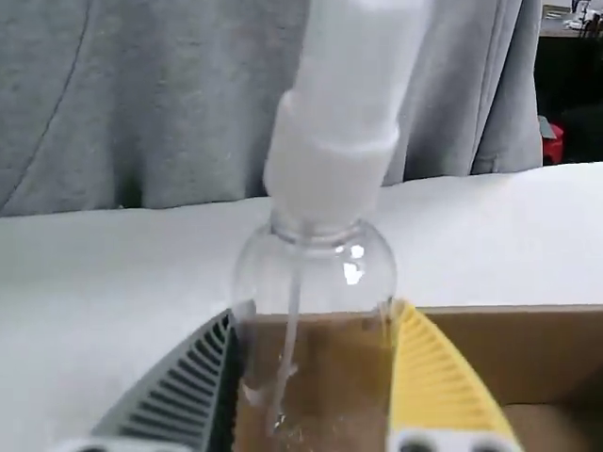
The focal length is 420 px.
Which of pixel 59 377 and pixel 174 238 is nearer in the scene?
pixel 59 377

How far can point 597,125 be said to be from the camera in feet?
4.07

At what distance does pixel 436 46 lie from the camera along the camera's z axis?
0.954 ft

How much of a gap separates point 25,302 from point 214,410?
0.19 m

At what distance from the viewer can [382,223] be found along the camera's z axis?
31.1 centimetres

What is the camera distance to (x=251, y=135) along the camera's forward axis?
0.28m

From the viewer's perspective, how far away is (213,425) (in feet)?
0.27

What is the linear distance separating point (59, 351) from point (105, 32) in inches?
6.58

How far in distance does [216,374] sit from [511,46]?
32.9cm

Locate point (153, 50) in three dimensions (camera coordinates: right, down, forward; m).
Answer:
(-0.084, -0.100, 0.240)

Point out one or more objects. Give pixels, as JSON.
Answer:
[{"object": "bottle", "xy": [311, 282]}]

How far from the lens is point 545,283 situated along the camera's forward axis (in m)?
0.26

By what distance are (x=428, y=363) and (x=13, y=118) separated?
265 mm

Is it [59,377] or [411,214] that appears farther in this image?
[411,214]

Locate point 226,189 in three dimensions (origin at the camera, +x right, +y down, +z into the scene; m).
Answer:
(-0.053, -0.027, 0.298)

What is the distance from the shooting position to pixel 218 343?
10.5 cm

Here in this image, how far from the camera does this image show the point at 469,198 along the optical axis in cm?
35.3

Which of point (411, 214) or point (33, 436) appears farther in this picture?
point (411, 214)
